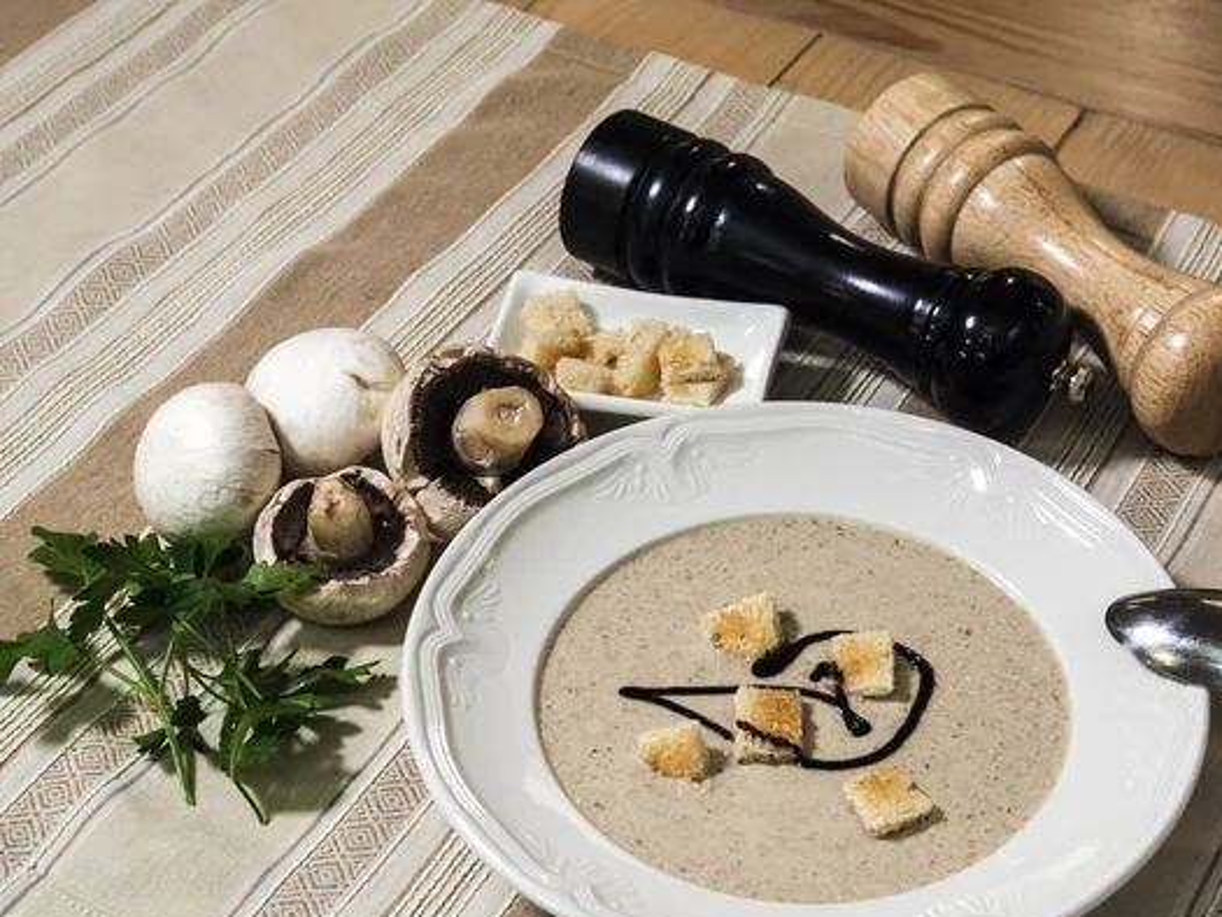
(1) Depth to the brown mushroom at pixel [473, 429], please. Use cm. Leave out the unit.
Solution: 73.3
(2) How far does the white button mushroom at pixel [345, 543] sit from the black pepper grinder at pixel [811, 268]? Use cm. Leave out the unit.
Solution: 17.6
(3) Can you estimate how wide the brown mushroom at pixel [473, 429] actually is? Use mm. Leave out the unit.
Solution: 52
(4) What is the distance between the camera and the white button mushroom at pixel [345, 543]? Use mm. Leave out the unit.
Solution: 719
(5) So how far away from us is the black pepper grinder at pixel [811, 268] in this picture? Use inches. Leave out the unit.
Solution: 31.6
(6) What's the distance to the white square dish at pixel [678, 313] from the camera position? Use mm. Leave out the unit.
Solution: 814
